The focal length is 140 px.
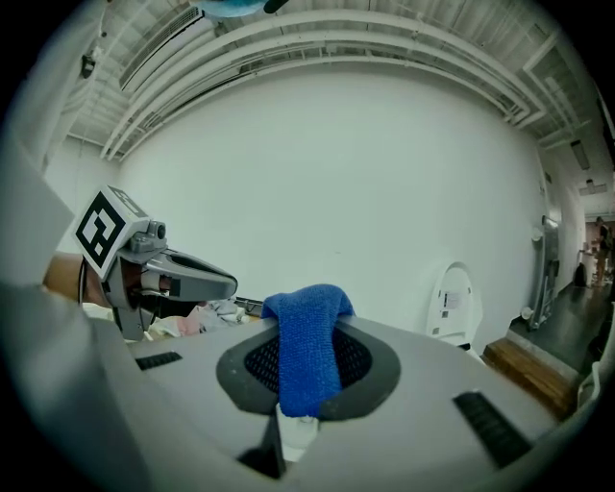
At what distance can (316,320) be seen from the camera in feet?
0.230

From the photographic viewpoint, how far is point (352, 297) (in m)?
0.820

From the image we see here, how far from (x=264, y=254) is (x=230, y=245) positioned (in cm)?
28.2

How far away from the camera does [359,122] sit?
806 millimetres

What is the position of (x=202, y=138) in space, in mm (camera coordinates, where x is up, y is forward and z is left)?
(990, 1022, 1033)

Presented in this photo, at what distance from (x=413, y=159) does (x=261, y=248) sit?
1161 mm

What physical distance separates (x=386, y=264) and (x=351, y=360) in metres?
0.849

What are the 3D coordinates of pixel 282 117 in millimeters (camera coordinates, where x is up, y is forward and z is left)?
(943, 891, 205)

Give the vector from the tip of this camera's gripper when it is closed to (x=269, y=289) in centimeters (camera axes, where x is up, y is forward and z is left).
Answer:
(-25.8, 79.2, 25.7)

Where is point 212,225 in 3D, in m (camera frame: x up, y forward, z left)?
(0.126, 0.978, 0.738)

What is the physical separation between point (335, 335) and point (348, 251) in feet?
2.555

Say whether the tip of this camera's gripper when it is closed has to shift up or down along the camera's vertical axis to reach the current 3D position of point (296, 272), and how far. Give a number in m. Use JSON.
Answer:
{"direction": "down", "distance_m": 0.133}

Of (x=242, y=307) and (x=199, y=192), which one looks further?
(x=199, y=192)

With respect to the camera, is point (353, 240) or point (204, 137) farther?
point (204, 137)

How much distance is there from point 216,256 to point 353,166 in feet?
3.706

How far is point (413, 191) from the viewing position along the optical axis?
2.493 ft

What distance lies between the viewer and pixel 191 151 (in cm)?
104.4

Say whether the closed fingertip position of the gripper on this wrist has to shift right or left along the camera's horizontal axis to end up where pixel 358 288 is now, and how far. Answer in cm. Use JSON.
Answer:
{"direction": "right", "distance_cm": 29.7}

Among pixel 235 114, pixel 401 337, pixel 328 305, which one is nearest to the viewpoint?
pixel 401 337

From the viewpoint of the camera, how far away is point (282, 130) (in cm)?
89.0

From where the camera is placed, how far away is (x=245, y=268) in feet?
3.041

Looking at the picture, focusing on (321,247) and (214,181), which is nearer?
(321,247)

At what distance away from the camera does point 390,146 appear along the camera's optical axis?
77.8cm

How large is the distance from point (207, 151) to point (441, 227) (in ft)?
6.263

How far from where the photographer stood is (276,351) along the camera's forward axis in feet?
0.213

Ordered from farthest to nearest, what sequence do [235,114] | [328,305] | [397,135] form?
[235,114]
[397,135]
[328,305]

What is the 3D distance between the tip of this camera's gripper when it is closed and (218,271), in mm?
118
